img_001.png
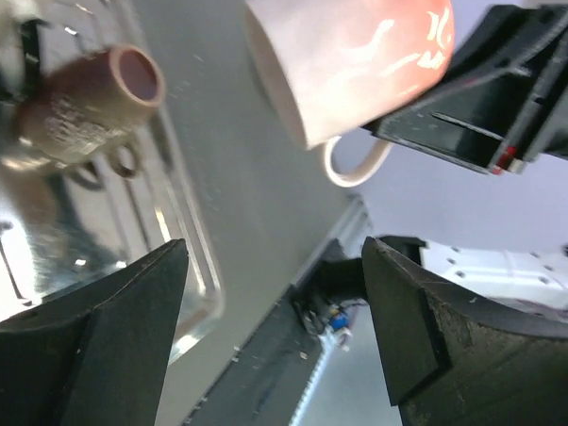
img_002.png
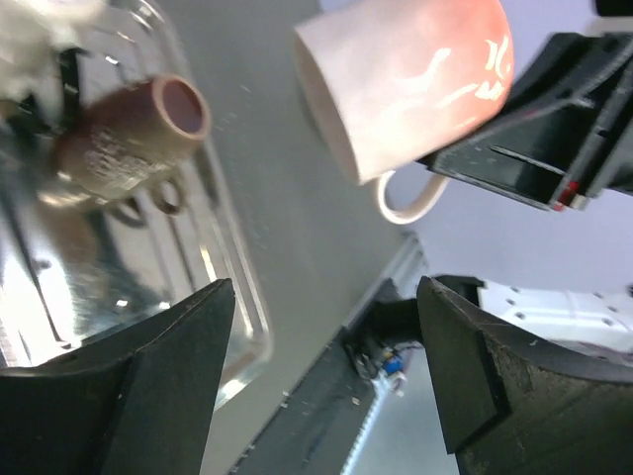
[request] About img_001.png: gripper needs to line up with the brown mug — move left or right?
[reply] Left.
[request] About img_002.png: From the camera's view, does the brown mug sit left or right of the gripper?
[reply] Left.
